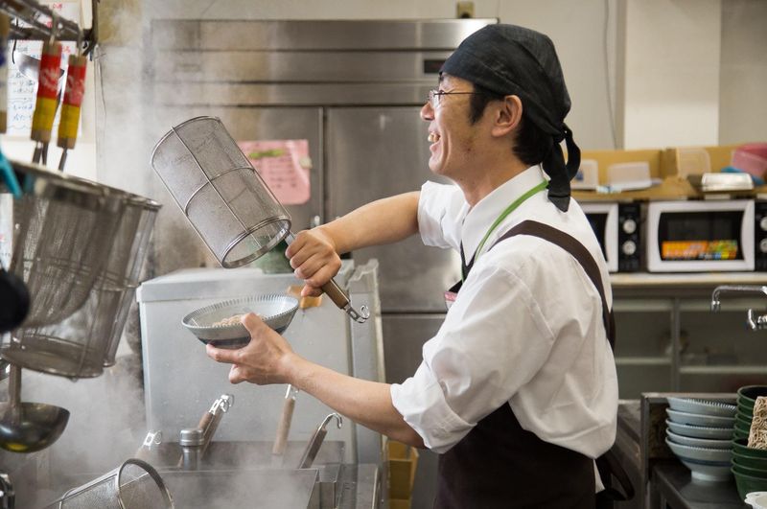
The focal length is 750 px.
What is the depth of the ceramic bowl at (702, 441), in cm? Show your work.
Opposite edges: (666, 436), (731, 446)
Actual size ~ 15.7 cm
Size in the image = sqrt((731 - 666)**2 + (446 - 436)**2) = 66 px
Depth = focal length * actual size / size in the image = 750 * 15.7 / 66 = 178.4 cm
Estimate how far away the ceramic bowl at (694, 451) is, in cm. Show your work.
Opposite edges: (666, 444), (732, 456)
Actual size ~ 15.8 cm
Size in the image = sqrt((732 - 666)**2 + (456 - 444)**2) = 67 px
Depth = focal length * actual size / size in the image = 750 * 15.8 / 67 = 176.9 cm
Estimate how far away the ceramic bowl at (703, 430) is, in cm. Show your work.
Opposite edges: (667, 427), (733, 435)
Actual size ~ 15.9 cm
Size in the image = sqrt((733 - 667)**2 + (435 - 427)**2) = 66 px
Depth = focal length * actual size / size in the image = 750 * 15.9 / 66 = 180.7 cm
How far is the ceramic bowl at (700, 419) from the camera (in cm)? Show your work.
Opposite edges: (667, 415), (733, 424)
Actual size ~ 16.1 cm
Size in the image = sqrt((733 - 667)**2 + (424 - 415)**2) = 67 px
Depth = focal length * actual size / size in the image = 750 * 16.1 / 67 = 180.2 cm
